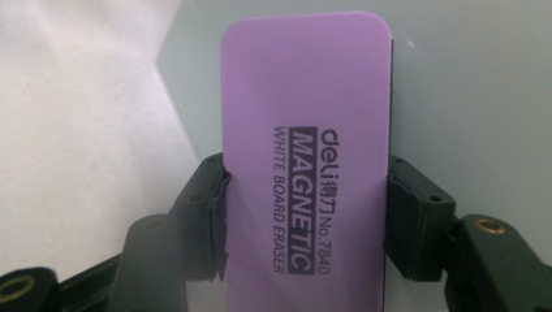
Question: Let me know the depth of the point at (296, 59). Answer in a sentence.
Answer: The camera sees the point at (296, 59) at a depth of 81 mm.

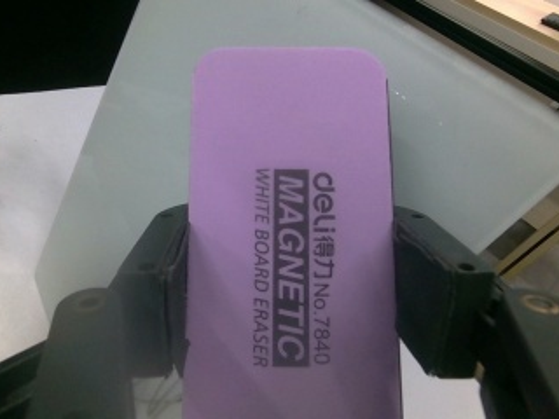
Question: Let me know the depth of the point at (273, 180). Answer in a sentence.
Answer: The camera sees the point at (273, 180) at a depth of 88 mm.

